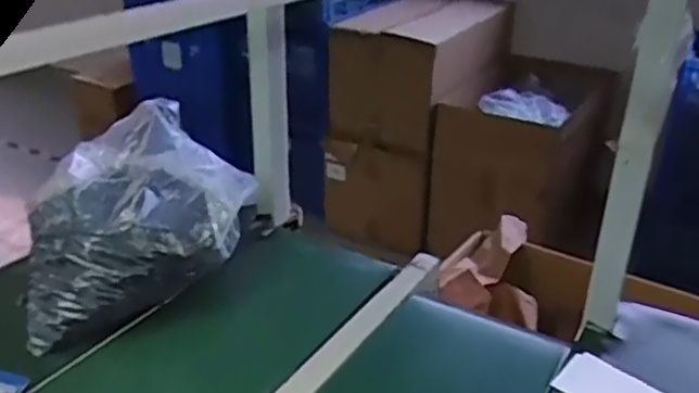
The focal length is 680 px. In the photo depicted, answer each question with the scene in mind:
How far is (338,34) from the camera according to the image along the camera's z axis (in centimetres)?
185.3

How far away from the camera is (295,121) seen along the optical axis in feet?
6.599

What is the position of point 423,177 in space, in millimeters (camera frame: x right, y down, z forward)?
(227, -58, 2069)

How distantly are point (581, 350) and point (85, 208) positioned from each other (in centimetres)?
67.2

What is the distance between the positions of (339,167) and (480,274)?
2.375 ft

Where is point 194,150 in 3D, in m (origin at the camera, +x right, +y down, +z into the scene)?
(-0.242, -0.072, 1.062)

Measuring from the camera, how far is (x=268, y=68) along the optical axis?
104.1 cm

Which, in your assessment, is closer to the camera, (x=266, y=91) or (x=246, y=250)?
(x=266, y=91)

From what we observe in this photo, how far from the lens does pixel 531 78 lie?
2.188 metres

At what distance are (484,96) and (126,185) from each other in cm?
124.6

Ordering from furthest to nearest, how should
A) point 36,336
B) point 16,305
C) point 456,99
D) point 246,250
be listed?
point 456,99, point 246,250, point 16,305, point 36,336

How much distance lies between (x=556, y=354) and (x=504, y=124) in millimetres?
852

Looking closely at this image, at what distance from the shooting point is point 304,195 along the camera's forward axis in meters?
2.169

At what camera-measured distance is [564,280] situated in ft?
4.816

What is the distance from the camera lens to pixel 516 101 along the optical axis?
1988 millimetres

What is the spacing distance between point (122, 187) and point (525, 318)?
34.21 inches

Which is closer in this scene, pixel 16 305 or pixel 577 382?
pixel 577 382

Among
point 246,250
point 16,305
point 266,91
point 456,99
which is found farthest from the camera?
point 456,99

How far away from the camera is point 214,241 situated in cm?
93.6

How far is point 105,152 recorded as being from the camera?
3.449 feet

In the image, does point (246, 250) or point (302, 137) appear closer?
point (246, 250)

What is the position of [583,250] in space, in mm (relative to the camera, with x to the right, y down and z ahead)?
(696, 160, 2017)

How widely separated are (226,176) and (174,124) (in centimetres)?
13.1
